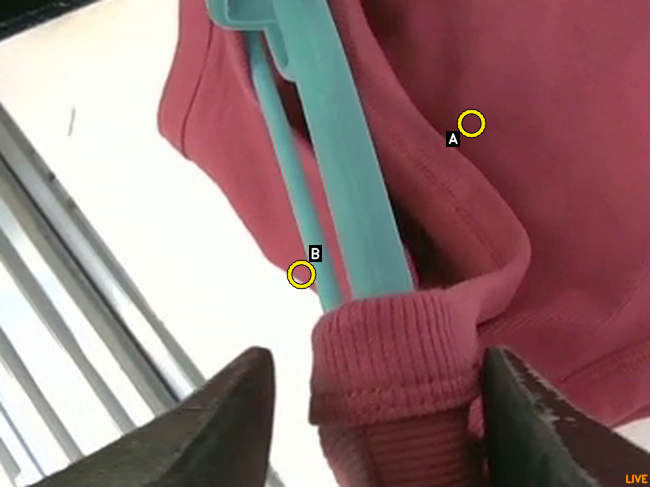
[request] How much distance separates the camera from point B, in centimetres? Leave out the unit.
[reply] 30.0
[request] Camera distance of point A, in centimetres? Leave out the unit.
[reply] 27.1
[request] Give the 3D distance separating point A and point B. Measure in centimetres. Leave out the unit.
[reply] 8.9
